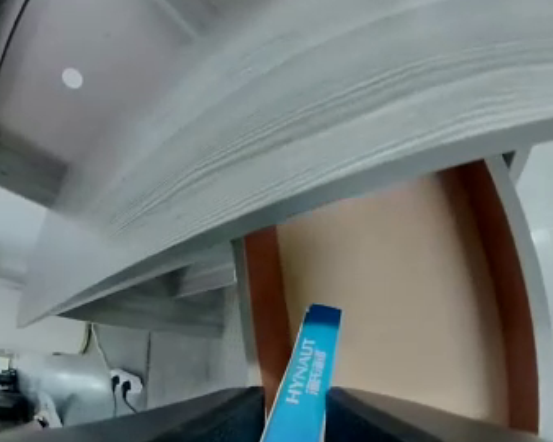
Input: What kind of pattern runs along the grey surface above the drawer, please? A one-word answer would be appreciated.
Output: Woodgrain
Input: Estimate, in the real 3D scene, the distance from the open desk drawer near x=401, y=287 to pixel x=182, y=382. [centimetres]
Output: 83.7
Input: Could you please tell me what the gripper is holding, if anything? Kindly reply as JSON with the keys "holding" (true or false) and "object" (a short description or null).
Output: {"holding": true, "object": "blue box with white lettering"}
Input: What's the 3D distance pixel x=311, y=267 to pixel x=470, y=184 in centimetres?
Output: 14.7
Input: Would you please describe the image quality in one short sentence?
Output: The image is somewhat soft and blurry, with wide-angle distortion that makes straight edges look curved.
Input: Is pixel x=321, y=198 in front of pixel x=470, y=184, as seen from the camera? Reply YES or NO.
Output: YES
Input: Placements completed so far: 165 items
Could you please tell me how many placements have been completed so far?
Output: 165 items
